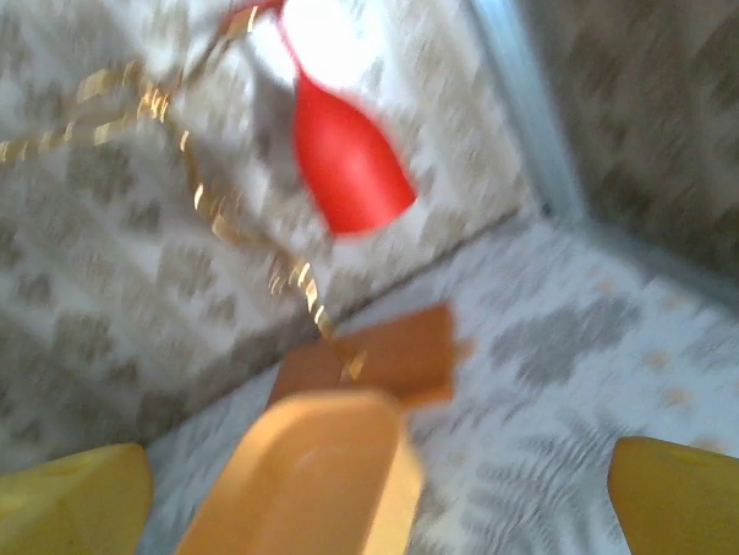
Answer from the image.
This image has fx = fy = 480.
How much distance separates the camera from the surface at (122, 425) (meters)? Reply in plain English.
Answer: It's roughly 0.602 meters from the lens.
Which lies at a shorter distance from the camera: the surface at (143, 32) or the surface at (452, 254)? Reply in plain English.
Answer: The surface at (143, 32), I think.
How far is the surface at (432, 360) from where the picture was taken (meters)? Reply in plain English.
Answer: It's 0.439 meters away.
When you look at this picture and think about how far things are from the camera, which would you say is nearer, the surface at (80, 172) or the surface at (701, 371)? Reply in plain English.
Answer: The surface at (701, 371) is in front.
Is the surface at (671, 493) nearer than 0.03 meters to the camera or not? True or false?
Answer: False.
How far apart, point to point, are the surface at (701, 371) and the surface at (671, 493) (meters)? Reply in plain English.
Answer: Approximately 0.308 meters.
